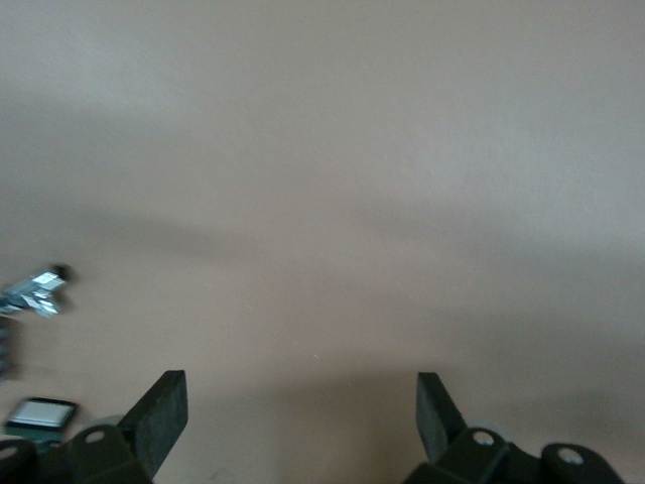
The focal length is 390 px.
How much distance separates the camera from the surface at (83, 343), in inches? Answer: ~14.5 inches
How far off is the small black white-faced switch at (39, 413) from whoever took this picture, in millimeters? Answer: ~363 millimeters
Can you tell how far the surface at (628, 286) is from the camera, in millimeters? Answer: ~401 millimeters
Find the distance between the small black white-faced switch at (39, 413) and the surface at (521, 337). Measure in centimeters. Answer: ~47.9 centimeters
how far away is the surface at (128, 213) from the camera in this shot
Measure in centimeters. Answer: ~34.3 centimeters
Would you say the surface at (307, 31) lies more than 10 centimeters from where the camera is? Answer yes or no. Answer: yes
